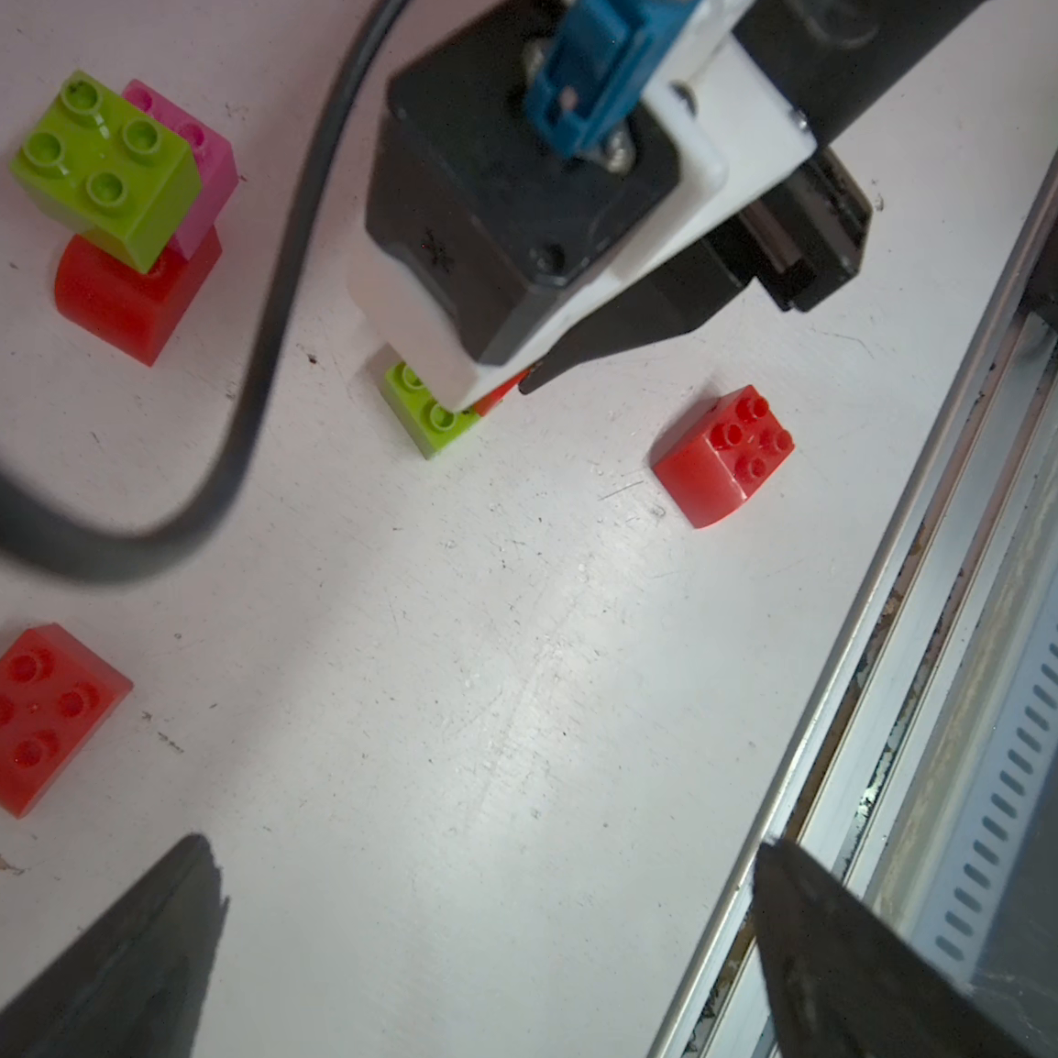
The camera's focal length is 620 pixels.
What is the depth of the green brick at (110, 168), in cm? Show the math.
True size ≈ 3.4 cm
Edges: (71, 228), (147, 115)
Size in the image = √((147 - 71)² + (228 - 115)²) = 136 px
Distance = focal length × true size / size in the image = 620 × 3.4 / 136 = 15.5 cm
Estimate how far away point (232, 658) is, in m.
0.210
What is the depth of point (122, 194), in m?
0.157
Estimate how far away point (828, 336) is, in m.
0.284
